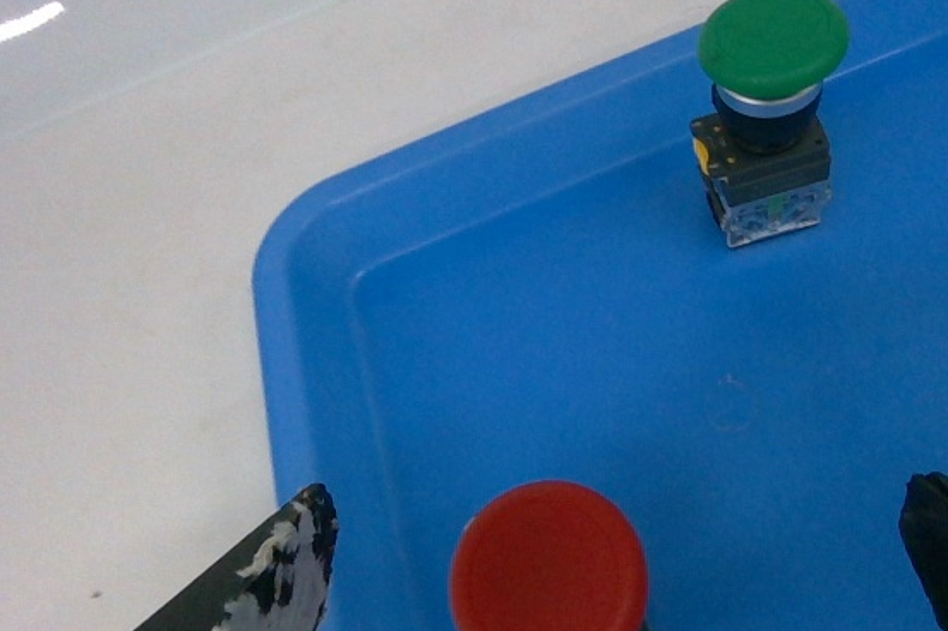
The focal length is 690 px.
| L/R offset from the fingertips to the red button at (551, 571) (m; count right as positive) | -0.011 |
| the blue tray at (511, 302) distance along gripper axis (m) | 0.147 |
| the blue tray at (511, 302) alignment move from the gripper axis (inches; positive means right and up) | -1.0, -1.6 |
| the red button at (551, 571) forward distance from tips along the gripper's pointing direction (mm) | 14 |
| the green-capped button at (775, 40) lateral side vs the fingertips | right |
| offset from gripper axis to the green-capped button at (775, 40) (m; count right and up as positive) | 0.047, 0.050 |
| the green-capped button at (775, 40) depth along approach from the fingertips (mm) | 119 |
